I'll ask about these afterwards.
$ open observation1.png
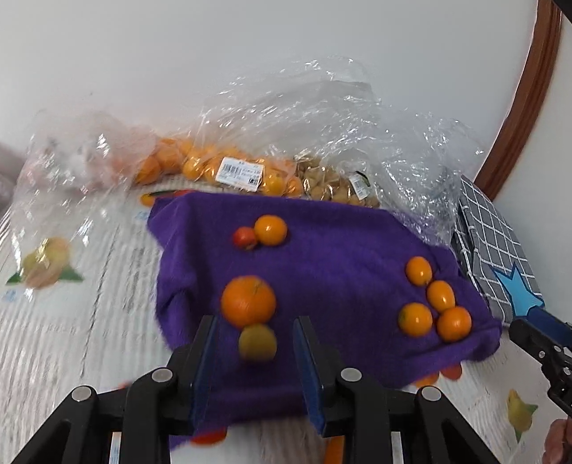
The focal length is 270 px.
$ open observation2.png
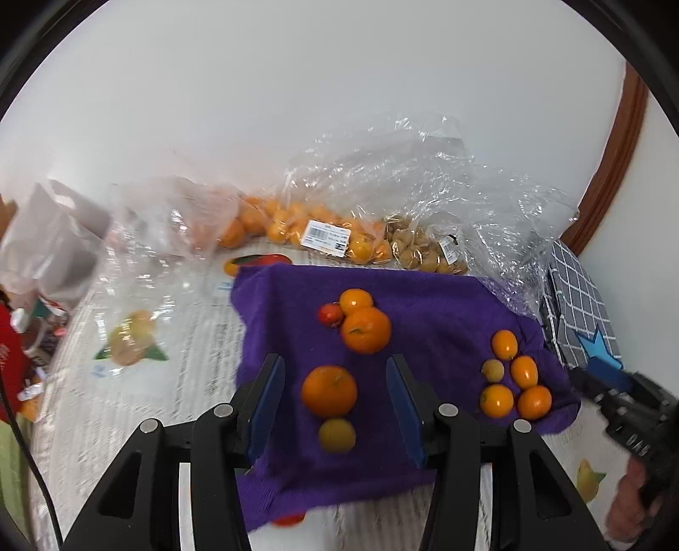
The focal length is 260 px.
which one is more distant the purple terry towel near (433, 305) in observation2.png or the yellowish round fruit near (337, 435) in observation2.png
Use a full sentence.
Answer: Between the purple terry towel near (433, 305) in observation2.png and the yellowish round fruit near (337, 435) in observation2.png, the one lying at greater depth is the purple terry towel.
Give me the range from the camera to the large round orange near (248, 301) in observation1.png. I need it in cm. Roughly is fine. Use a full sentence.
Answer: Measured from the camera, the large round orange near (248, 301) in observation1.png is 19 centimeters away.
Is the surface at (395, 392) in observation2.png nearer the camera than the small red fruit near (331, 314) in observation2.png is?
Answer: Yes.
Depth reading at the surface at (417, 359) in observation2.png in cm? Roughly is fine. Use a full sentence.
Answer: The depth at the surface at (417, 359) in observation2.png is 24 centimeters.
